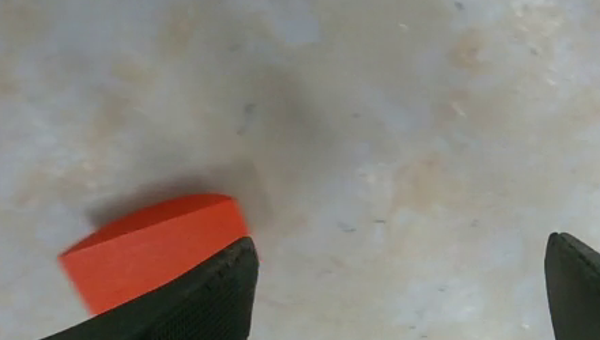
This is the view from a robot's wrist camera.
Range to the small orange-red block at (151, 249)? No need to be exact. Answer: About 0.19 meters.
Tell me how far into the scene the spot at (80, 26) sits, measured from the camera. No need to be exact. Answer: About 0.18 meters.
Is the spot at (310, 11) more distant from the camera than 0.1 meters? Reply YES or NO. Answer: YES.
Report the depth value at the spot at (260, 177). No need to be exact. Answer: About 0.20 meters.
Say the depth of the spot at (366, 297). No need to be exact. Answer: About 0.22 meters.
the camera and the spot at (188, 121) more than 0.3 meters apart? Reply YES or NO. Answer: NO.
